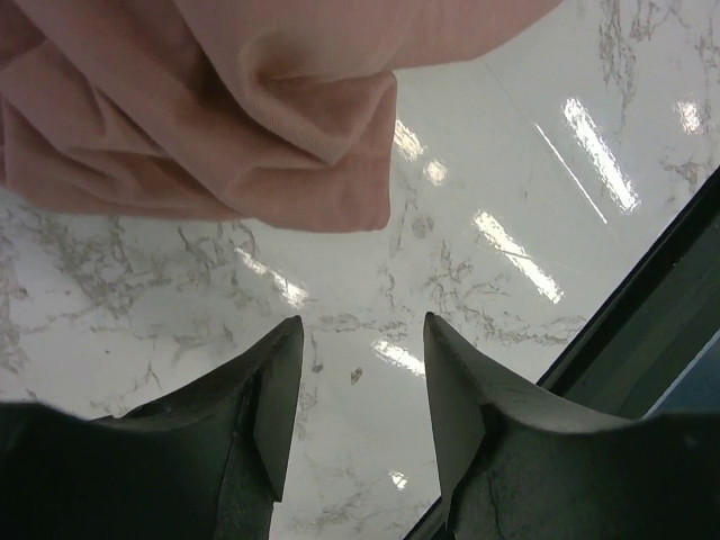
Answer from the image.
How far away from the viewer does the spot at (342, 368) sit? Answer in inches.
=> around 9.8 in
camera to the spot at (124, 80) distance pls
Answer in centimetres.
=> around 13.6 cm
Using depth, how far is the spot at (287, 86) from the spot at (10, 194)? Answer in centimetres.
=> around 10.8 cm
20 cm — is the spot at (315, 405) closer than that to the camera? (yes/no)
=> no
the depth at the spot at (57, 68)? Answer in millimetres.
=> around 133 mm
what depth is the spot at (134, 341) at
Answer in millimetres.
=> around 196 mm
